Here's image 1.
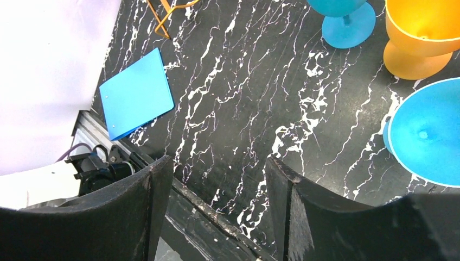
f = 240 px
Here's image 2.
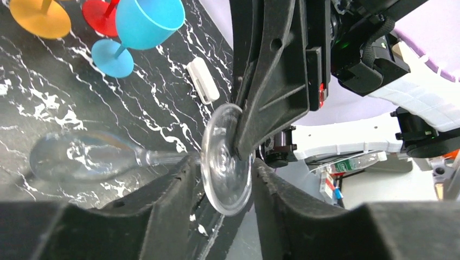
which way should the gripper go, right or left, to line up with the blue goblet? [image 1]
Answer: right
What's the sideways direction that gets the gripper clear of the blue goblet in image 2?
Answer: right
